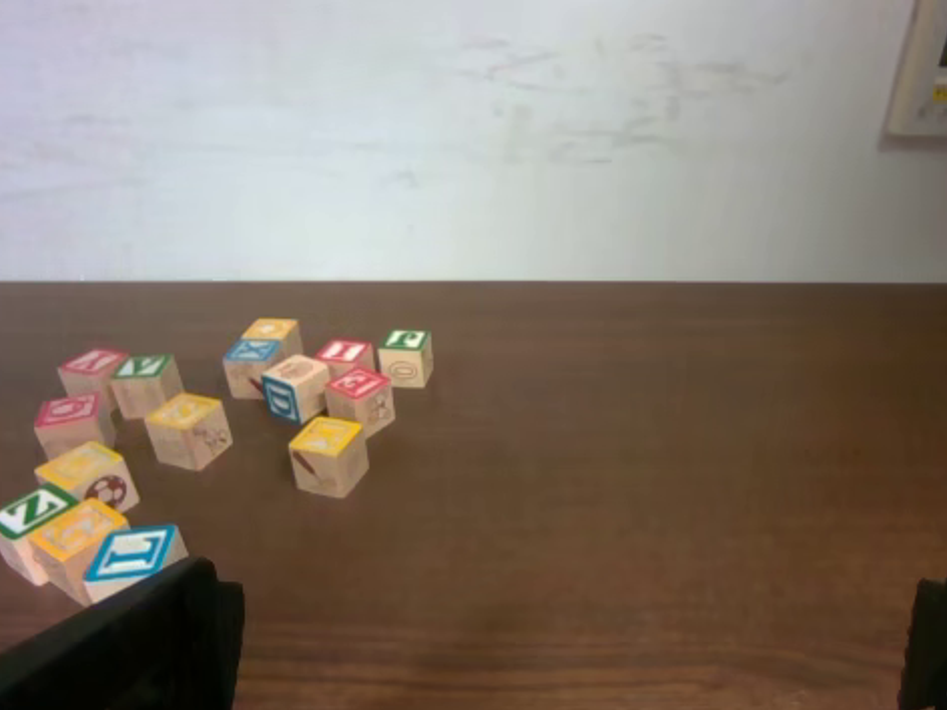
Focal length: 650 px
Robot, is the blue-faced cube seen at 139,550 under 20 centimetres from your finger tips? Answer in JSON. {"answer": false}
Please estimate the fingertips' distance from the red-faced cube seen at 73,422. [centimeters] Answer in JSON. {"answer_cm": 38.0}
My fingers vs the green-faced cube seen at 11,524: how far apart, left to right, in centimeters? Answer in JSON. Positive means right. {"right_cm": -24.5}
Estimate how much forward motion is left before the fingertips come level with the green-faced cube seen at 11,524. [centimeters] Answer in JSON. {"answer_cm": 16.4}
